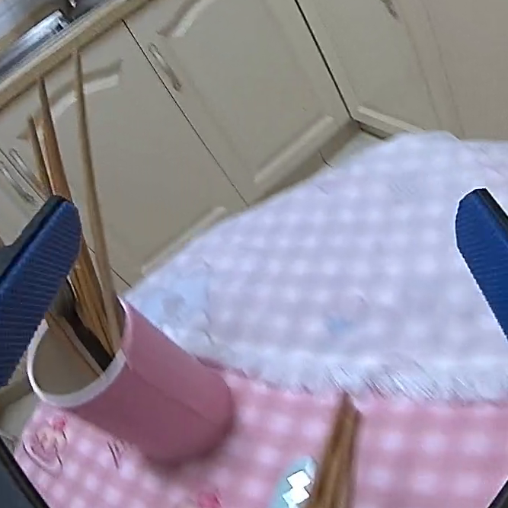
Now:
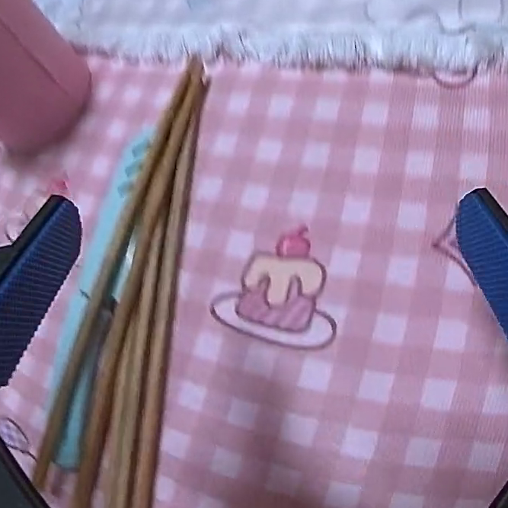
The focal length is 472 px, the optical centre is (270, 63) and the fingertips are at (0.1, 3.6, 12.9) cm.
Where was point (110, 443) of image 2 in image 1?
out of view
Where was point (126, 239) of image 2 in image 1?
out of view
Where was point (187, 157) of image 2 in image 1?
[346, 491]
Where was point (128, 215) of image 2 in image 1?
out of view
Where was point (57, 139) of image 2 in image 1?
[201, 455]
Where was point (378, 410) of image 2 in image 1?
out of view
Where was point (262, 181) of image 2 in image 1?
out of view
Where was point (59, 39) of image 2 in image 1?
[194, 366]
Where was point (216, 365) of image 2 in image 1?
out of view
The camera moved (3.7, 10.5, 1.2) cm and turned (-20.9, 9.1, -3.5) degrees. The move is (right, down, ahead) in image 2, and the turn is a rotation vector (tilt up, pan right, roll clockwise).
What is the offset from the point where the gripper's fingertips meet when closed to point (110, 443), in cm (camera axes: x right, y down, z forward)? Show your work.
In image 1: out of view, so can't triangulate
Estimated depth: about 14.8 cm
Right of the camera: about -7.1 cm
Down from the camera: about 16.8 cm
From the fingertips = (right, down, depth) - fingertips = (-7.1, 16.8, 14.8) - (0.1, 3.6, 12.9) = (-7.2, 13.2, 1.9) cm
Between the fingers? no
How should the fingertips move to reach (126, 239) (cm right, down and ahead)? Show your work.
In image 1: out of view, so can't triangulate
Estimated depth: about 21.0 cm
Right of the camera: about -7.0 cm
Down from the camera: about 8.6 cm
From the fingertips = (right, down, depth) - fingertips = (-7.0, 8.6, 21.0) - (0.1, 3.6, 12.9) = (-7.1, 5.0, 8.1) cm
Between the fingers? no
